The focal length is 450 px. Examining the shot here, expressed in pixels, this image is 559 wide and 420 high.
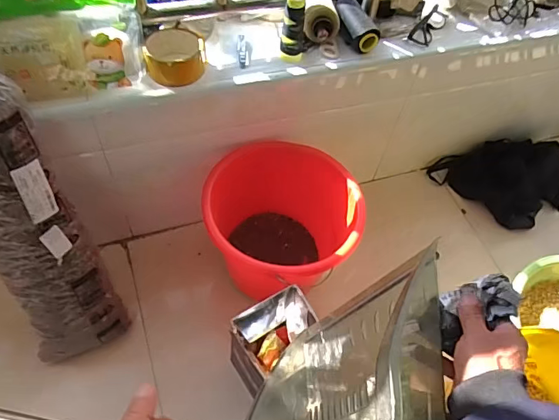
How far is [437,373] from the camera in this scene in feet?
1.41

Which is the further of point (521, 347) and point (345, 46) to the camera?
point (345, 46)

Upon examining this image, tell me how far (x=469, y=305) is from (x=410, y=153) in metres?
0.68

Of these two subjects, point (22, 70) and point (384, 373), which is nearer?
point (384, 373)

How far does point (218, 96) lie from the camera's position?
0.74 metres

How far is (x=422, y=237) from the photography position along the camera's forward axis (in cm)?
108.4

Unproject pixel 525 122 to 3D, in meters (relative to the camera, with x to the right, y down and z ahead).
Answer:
(0.628, -0.224, 1.127)

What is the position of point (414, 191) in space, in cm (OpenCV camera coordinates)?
(34.3, -4.7, 112.8)

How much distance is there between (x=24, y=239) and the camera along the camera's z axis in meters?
0.65

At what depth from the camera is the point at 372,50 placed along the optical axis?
2.626ft

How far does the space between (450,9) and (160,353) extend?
88.1 centimetres

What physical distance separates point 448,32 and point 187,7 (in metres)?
0.50

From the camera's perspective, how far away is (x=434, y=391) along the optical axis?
423mm

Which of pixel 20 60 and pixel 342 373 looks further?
pixel 20 60

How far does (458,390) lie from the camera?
389 mm

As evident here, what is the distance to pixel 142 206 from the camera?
919 millimetres

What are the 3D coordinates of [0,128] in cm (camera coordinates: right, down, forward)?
(-33.8, -9.8, 55.4)

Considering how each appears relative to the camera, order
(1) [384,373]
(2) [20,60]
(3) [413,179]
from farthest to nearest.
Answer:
1. (3) [413,179]
2. (2) [20,60]
3. (1) [384,373]

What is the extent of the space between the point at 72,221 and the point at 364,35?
22.12 inches

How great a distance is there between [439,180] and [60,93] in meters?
0.87

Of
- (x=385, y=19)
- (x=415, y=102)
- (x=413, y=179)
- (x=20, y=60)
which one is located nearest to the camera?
(x=20, y=60)

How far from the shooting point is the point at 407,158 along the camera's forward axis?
1.09 metres

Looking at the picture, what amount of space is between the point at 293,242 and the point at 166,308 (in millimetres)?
298
